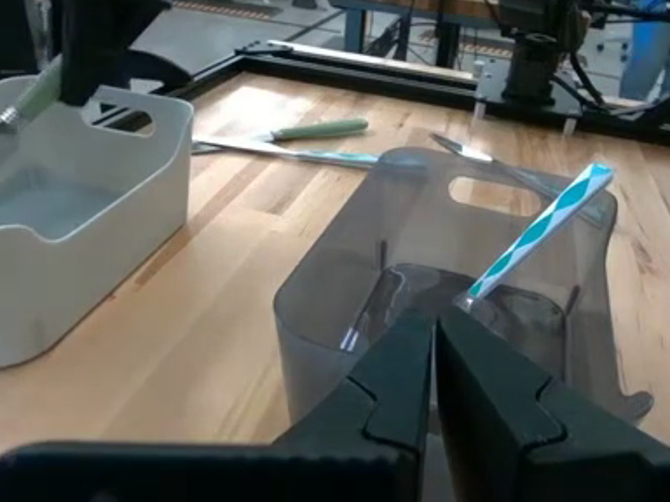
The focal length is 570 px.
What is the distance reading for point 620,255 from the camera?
411 millimetres

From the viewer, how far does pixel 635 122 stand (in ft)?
2.04

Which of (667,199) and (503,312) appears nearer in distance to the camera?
(503,312)

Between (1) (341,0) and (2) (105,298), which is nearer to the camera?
(2) (105,298)

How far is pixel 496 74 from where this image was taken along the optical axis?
0.72 meters

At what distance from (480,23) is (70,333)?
1.47 metres

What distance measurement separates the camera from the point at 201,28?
13.461ft

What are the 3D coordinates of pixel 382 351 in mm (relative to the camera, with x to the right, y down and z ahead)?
(7, 14, 82)

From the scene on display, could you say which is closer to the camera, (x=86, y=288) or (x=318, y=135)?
(x=86, y=288)

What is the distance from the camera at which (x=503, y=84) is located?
27.10 inches

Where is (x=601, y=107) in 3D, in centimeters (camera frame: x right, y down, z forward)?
(31.8, -17.2, 64.3)

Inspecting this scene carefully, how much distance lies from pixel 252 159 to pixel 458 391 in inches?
17.90

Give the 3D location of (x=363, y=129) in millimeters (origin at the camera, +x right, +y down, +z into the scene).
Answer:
(31, -128, 593)

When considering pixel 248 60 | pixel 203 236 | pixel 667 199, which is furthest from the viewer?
pixel 248 60

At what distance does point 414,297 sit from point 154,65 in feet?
1.36

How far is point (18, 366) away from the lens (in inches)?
11.53

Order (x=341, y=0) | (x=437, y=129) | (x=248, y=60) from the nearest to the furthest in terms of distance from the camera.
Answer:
(x=437, y=129) → (x=248, y=60) → (x=341, y=0)

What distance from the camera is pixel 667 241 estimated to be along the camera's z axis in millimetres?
432

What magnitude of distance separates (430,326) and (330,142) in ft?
1.59

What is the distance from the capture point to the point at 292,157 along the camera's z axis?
0.52 m

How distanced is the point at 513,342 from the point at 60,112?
1.153 ft

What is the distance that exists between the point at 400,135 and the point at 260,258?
0.887ft

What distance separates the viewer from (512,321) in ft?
1.12
